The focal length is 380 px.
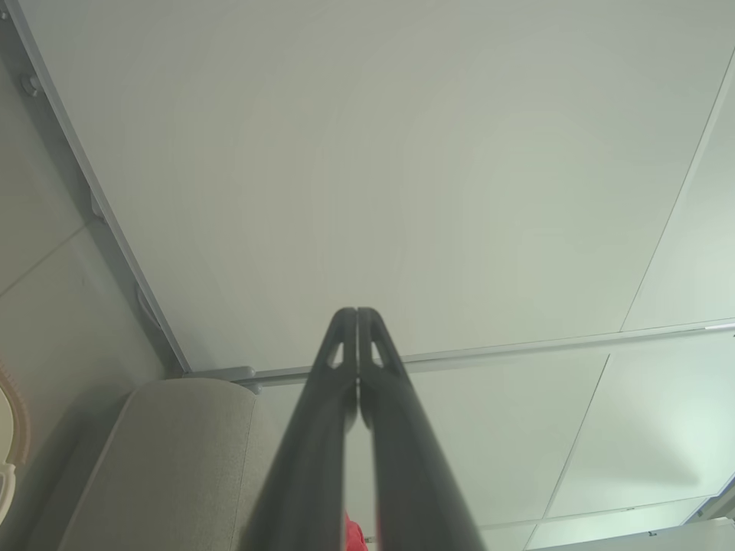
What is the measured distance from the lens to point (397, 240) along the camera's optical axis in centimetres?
79.0

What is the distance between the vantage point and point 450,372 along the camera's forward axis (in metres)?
1.02

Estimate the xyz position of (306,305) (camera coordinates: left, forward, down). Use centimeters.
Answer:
(14.3, 88.3, 7.2)

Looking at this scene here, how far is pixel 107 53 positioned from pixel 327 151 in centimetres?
37.5

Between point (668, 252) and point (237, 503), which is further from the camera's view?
point (668, 252)

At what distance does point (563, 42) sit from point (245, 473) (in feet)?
2.72

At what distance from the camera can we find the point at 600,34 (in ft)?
1.91

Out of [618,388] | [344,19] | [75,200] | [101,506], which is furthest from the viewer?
[618,388]

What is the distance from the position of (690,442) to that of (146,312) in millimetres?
1764

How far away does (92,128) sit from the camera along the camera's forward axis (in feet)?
2.04

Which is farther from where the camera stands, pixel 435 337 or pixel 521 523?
pixel 521 523

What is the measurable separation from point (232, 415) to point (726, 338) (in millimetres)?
1259

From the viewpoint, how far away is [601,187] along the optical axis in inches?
29.13

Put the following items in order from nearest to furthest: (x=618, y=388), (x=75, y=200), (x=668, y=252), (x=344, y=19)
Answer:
(x=344, y=19), (x=75, y=200), (x=668, y=252), (x=618, y=388)

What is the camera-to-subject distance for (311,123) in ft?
2.11

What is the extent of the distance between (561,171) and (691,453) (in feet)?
4.25

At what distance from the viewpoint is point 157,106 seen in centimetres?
61.0

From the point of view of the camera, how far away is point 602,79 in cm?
62.3

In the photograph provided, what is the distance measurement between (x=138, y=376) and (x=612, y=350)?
3.883 ft

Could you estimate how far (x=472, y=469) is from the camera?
1.30 meters

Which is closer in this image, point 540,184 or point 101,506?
point 101,506

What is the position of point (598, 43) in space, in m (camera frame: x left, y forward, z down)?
(-0.371, 0.589, -0.374)

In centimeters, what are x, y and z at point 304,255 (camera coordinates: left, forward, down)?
(13.5, 79.9, -4.2)
